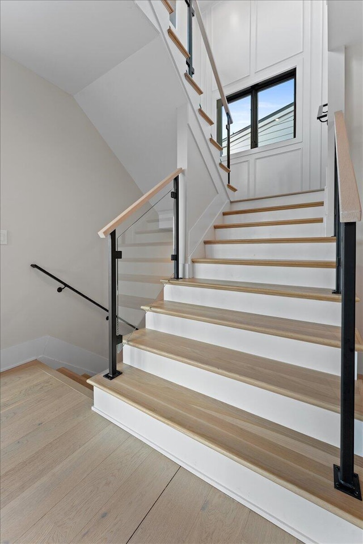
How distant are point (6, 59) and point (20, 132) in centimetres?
58

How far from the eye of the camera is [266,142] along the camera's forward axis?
3799 mm

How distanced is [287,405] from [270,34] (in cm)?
476

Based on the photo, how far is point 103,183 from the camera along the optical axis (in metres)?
3.04

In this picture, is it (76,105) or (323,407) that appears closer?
(323,407)

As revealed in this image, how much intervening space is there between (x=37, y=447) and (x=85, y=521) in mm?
490

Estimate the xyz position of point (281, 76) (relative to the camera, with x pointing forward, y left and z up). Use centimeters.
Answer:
(359, -141, 278)

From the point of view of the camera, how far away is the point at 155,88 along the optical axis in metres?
2.23

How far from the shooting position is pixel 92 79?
247 centimetres

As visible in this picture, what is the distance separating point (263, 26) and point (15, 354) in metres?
5.22

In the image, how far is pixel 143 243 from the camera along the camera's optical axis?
1855mm

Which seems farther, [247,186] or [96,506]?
[247,186]

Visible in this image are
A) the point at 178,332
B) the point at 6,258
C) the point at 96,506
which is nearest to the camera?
the point at 96,506

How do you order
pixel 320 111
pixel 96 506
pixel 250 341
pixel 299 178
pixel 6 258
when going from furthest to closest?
pixel 299 178, pixel 320 111, pixel 6 258, pixel 250 341, pixel 96 506

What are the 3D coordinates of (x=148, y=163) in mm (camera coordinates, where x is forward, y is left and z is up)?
(3121, 403, 1342)

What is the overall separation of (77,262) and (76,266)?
5cm

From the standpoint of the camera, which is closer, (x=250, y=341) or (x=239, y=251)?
(x=250, y=341)

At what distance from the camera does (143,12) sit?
5.80 ft

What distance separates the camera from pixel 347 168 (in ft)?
2.95

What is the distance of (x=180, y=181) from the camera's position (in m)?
2.27

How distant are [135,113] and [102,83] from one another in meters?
0.40

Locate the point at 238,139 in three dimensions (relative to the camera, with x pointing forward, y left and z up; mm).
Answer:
(4059, -916, 2137)

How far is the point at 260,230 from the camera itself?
238cm
